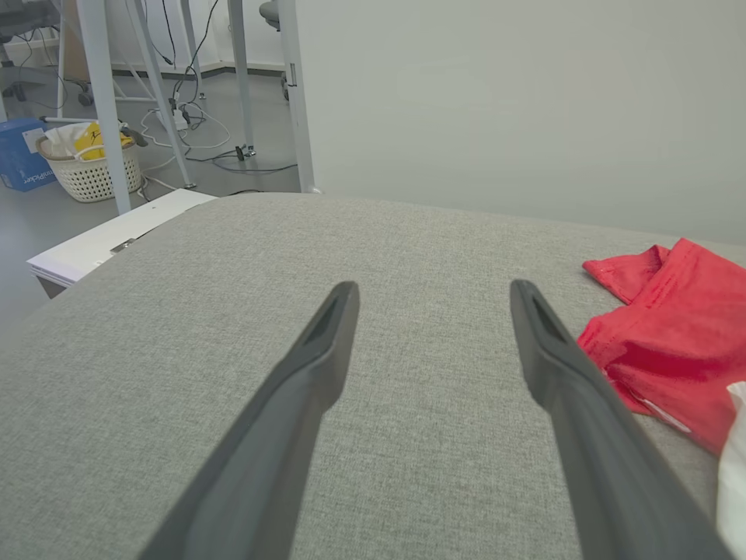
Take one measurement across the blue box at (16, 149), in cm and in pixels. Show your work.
Real size ≈ 22.4 cm
Edge pixels: (9, 120), (27, 190)
Apparent size = √((27 - 9)² + (190 - 120)²) = 72 px
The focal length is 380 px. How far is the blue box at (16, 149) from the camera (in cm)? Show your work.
Depth = focal length × real size / apparent size = 380 × 22.4 / 72 = 118.2 cm
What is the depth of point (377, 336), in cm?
25.0
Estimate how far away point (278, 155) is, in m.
1.561
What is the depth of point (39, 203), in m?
1.171
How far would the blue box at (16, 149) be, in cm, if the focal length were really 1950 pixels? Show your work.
Depth = focal length × real size / apparent size = 1950 × 22.4 / 72 = 606.7 cm
